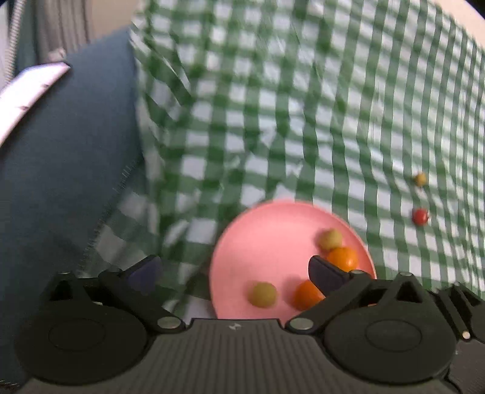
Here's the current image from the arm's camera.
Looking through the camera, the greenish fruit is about 20.6 centimetres away.
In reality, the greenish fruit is 2.9 centimetres wide.
